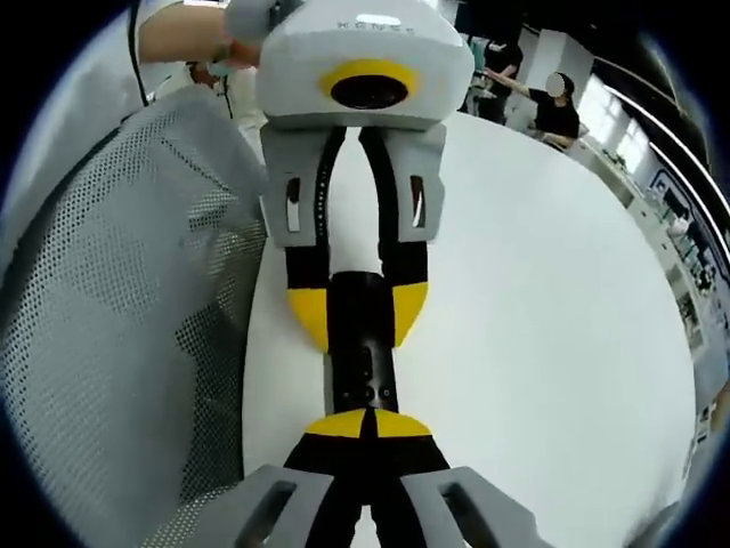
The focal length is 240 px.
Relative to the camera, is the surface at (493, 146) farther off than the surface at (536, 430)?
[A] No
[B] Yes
[B]
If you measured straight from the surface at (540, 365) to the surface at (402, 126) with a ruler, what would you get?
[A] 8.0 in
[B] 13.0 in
[A]
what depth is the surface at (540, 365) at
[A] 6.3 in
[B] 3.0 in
[A]
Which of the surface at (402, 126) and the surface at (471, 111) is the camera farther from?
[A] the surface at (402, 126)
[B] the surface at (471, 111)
[B]
